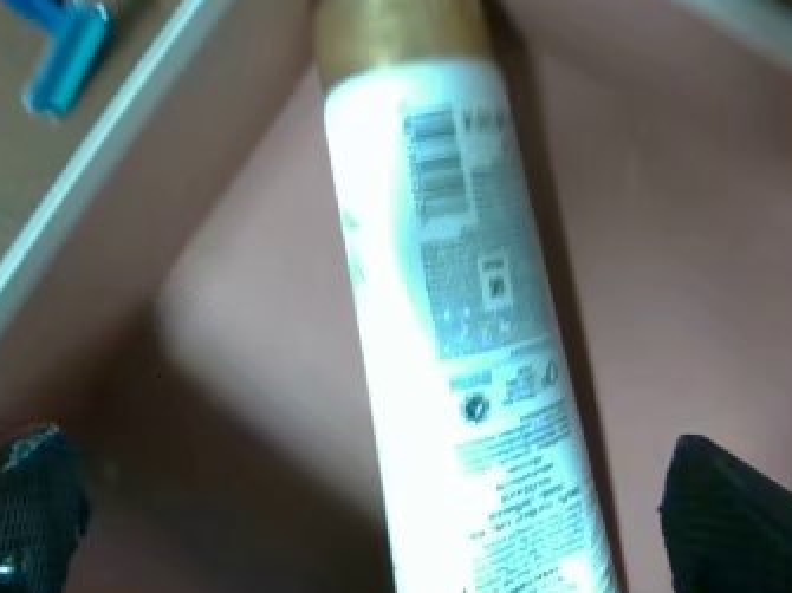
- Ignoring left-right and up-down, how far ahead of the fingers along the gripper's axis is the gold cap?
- 127 millimetres
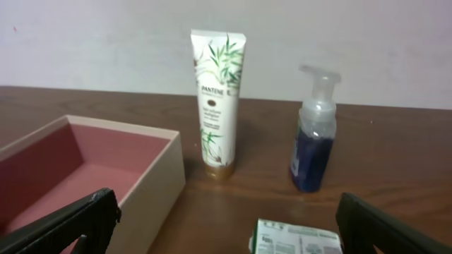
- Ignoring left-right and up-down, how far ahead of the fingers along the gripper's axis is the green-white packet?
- 96 millimetres
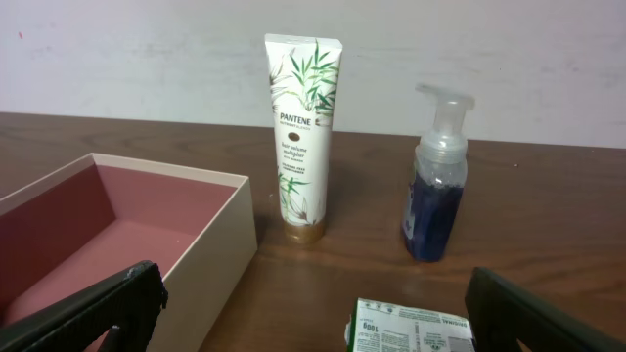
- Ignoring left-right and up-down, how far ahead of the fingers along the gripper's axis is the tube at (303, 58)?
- 213 millimetres
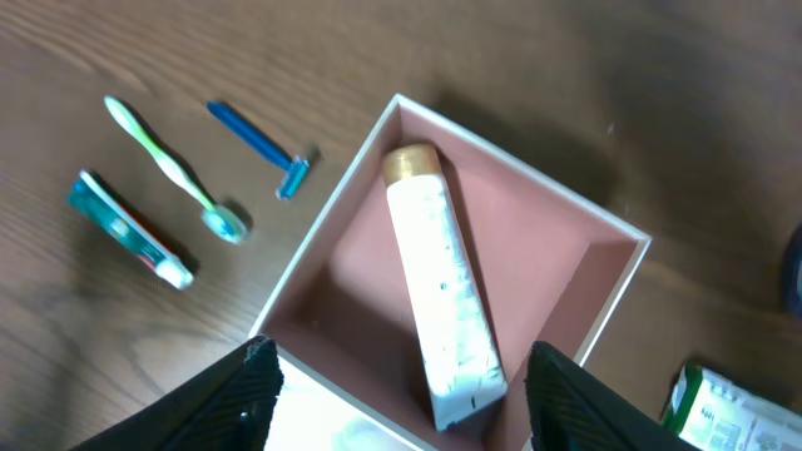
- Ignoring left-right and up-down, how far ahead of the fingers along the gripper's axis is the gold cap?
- 237 millimetres
